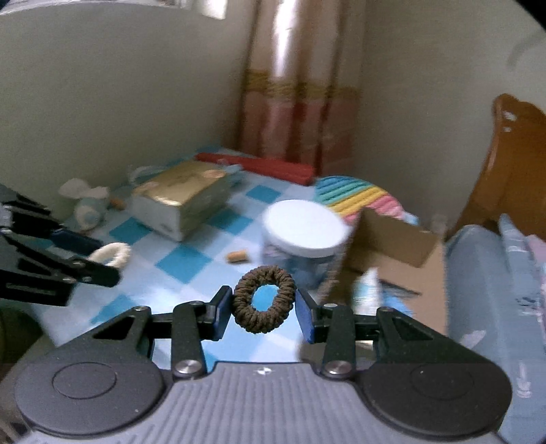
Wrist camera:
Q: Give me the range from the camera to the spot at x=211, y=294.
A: Its depth is about 0.273 meters.
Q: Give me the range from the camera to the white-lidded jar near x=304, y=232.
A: Its depth is about 0.273 meters.
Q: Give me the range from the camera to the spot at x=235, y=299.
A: Its depth is about 0.143 meters.
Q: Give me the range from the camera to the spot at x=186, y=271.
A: Its depth is about 0.295 meters.
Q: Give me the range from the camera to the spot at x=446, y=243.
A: Its depth is about 0.919 meters.
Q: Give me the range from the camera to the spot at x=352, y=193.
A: Its depth is about 0.503 meters.
